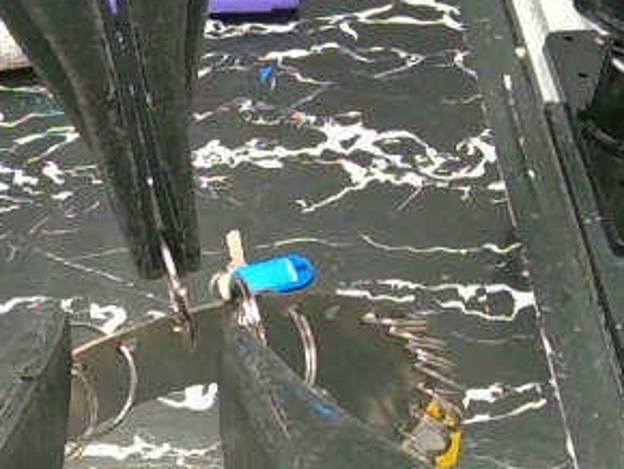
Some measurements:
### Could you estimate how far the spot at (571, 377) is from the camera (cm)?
That's 45.4 centimeters.

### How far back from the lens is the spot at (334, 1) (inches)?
26.4 inches from the camera.

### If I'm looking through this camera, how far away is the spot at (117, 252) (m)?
Approximately 0.498 meters.

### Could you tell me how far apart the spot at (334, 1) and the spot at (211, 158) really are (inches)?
Around 7.7 inches, point to point.

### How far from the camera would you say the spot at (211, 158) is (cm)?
55.3 centimeters from the camera.

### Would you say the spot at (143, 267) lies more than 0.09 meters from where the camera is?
Yes

